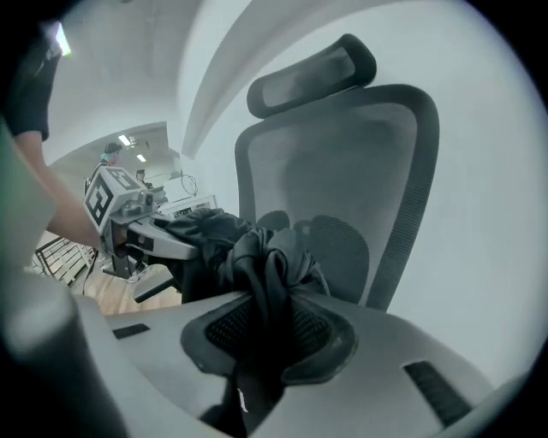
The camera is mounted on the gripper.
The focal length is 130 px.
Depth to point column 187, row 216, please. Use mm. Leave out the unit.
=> 172
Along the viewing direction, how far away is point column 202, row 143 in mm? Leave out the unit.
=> 1141
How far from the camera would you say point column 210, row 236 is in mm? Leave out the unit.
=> 173
